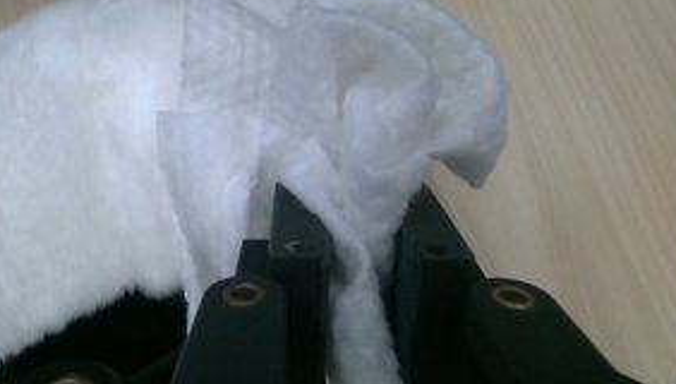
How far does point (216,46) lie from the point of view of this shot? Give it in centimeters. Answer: 10.0
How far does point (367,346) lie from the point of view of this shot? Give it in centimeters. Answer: 8.5
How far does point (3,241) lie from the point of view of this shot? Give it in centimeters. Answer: 12.5
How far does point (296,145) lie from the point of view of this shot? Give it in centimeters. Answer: 9.3
